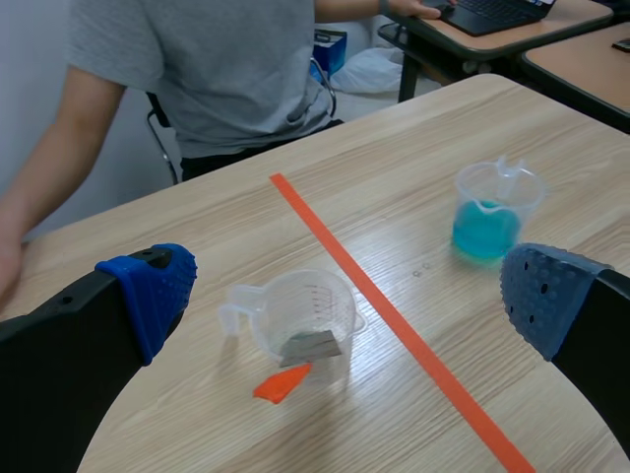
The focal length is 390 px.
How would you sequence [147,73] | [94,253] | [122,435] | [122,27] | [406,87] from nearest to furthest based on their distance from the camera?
[122,435] < [94,253] < [122,27] < [147,73] < [406,87]

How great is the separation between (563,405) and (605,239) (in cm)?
24.2

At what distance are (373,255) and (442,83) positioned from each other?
39.80 inches

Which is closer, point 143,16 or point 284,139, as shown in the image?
point 143,16

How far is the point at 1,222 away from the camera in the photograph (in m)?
0.492

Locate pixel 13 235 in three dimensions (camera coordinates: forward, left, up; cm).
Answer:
(49.2, 39.3, 1.2)

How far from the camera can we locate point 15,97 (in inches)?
27.50

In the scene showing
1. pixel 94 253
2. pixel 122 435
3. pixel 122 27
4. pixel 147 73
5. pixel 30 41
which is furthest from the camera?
pixel 30 41

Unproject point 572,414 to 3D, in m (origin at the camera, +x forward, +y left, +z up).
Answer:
(0.349, -0.233, -0.156)

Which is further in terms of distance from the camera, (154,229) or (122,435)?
(154,229)

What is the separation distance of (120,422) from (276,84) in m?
0.713

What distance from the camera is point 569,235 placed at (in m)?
0.491

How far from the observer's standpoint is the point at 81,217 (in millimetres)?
889

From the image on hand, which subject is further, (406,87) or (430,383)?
(406,87)

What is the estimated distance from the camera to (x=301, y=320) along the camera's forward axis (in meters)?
0.417

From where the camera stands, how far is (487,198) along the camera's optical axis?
1.611 ft

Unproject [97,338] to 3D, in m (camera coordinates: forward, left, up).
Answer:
(0.078, 0.045, -0.019)

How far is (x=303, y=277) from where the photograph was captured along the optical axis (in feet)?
1.197

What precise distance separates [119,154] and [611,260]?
982 mm

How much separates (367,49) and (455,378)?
241.2 cm

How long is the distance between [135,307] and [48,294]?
0.474m

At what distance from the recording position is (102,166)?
90.3cm

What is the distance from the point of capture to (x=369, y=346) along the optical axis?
0.404 m
